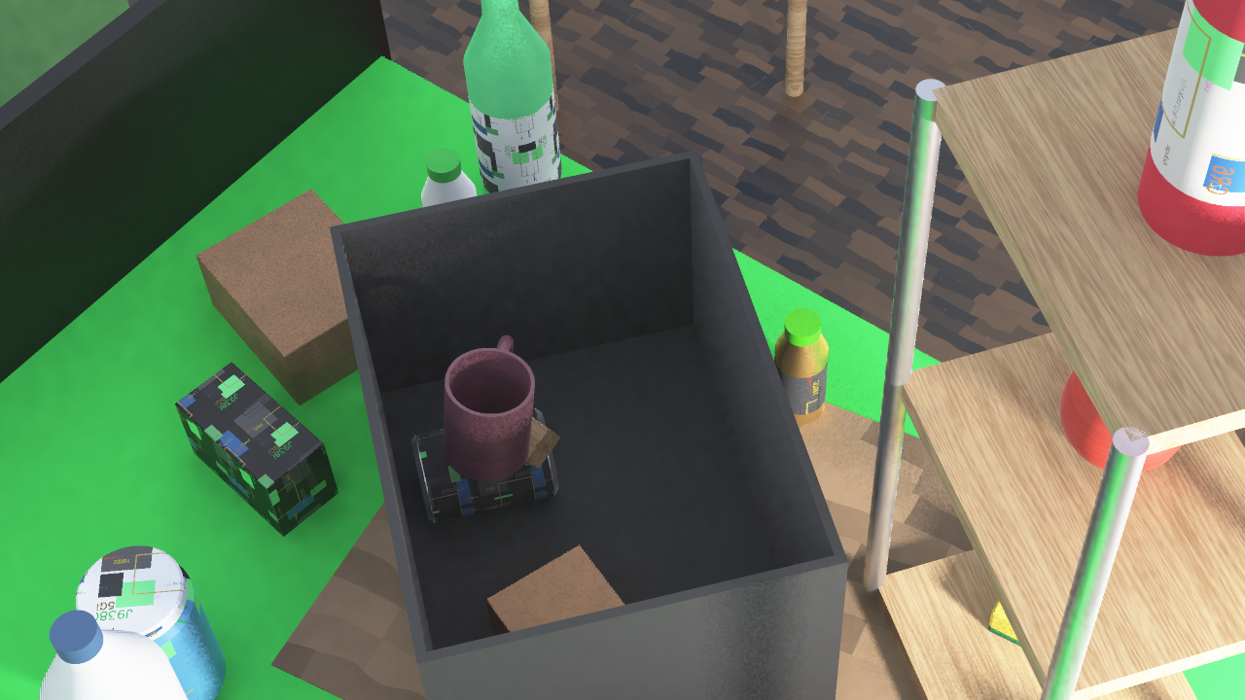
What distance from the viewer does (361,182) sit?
1.85 metres

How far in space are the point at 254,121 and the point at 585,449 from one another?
18.96 inches

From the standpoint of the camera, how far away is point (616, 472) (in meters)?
1.62

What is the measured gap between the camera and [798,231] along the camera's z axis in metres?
2.80

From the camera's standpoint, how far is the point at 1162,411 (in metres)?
0.96

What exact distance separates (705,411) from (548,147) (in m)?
0.28

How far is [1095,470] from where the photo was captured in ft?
4.14

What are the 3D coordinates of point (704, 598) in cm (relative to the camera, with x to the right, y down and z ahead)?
(5.6, 16.9, 130.3)

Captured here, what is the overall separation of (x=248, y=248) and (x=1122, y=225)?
0.90 m

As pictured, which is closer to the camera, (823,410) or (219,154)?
(823,410)

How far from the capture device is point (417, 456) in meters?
1.56

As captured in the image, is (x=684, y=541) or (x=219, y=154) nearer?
(x=684, y=541)

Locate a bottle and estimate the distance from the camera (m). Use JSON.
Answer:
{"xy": [802, 364], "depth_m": 1.584}

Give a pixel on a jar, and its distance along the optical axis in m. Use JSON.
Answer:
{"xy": [157, 612], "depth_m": 1.406}

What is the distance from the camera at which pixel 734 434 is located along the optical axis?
162.4 cm

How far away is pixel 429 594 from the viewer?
61.45 inches

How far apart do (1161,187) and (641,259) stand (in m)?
0.68

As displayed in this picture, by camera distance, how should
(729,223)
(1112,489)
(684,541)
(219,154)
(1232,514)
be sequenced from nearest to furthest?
(1112,489) → (1232,514) → (684,541) → (219,154) → (729,223)

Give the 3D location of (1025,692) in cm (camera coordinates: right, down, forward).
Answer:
(30.8, 26.2, 146.8)
